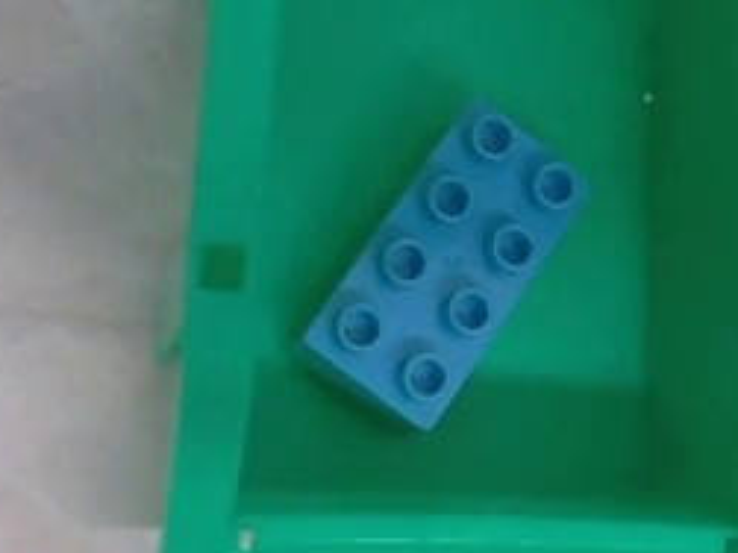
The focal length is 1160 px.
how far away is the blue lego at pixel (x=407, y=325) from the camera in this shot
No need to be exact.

Approximately 23 cm

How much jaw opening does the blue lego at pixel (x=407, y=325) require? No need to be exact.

Approximately 3 cm

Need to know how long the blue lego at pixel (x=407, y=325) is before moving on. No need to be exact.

Approximately 6 cm

